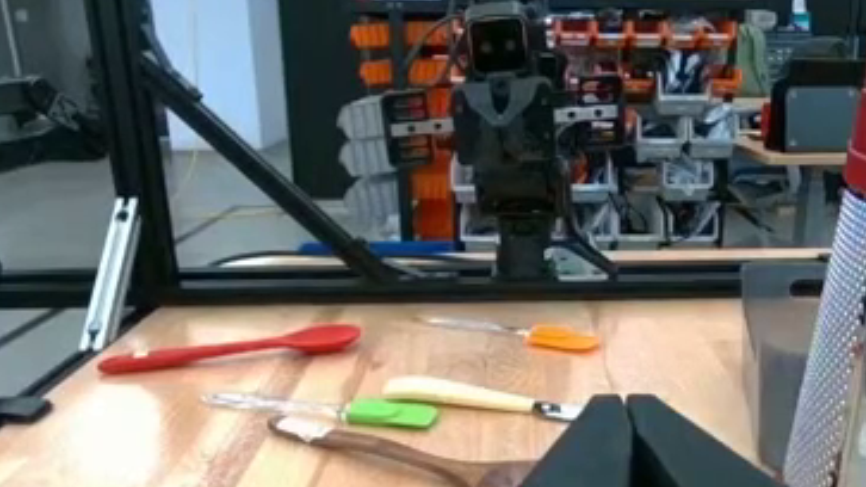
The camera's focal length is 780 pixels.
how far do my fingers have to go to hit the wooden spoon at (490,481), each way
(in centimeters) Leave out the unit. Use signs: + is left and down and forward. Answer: (4.4, 20.0, 28.2)
